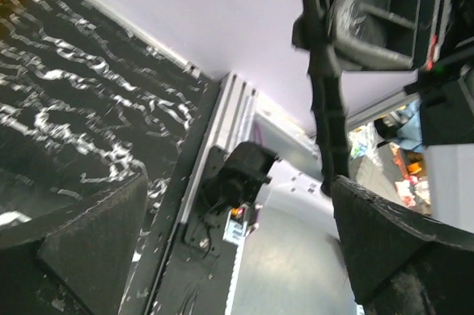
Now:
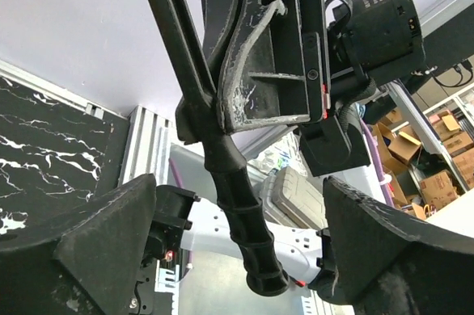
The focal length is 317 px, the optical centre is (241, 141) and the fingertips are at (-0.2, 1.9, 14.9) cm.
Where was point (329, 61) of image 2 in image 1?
[450, 17]
